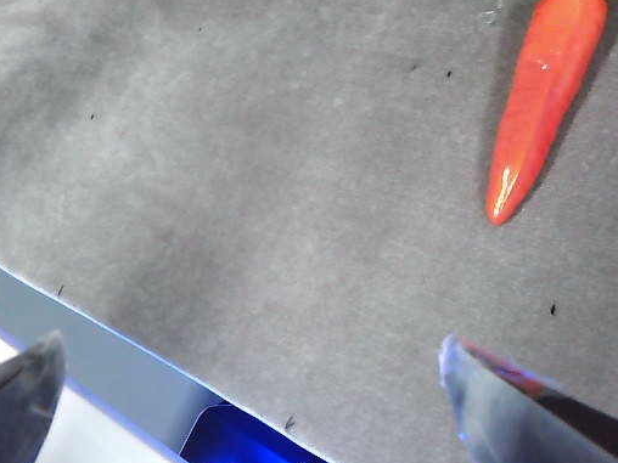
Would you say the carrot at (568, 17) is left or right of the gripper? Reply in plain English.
I'd say right.
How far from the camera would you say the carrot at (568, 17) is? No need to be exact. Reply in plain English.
Roughly 30 centimeters from the viewpoint.
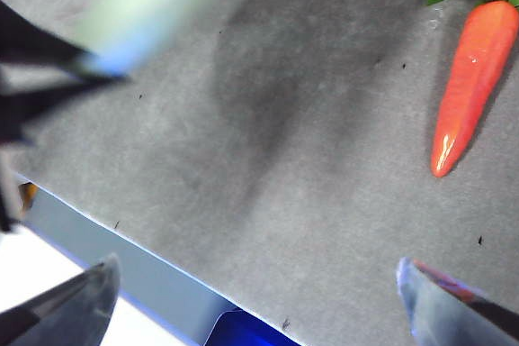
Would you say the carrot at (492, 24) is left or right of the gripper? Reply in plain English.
I'd say right.
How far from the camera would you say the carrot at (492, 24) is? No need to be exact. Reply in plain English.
Roughly 30 centimeters from the viewpoint.
